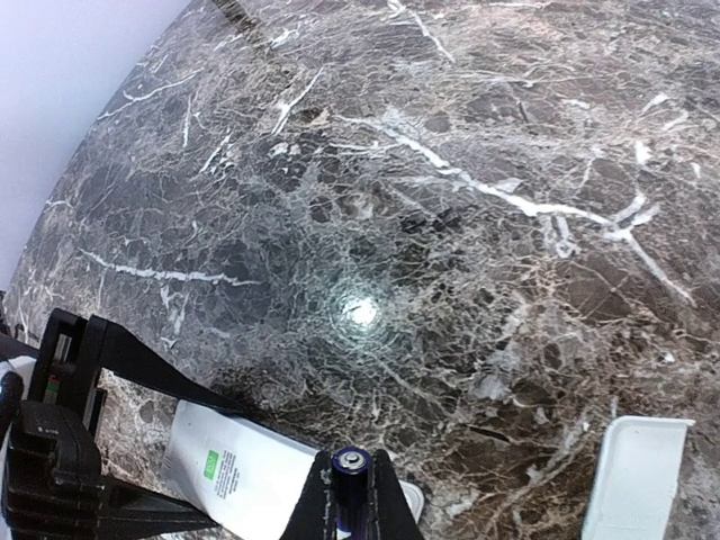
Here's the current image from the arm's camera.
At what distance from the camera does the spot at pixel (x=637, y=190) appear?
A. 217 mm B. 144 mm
B. 144 mm
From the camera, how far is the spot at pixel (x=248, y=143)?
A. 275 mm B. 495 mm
A. 275 mm
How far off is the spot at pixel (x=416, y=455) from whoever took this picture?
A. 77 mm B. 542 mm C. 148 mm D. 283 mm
C. 148 mm
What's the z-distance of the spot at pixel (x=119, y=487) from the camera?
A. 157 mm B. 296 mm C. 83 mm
A. 157 mm
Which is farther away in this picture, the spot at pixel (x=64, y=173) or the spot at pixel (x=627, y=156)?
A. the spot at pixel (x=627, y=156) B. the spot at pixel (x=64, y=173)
B. the spot at pixel (x=64, y=173)
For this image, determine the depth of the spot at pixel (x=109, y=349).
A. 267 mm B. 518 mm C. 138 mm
C. 138 mm
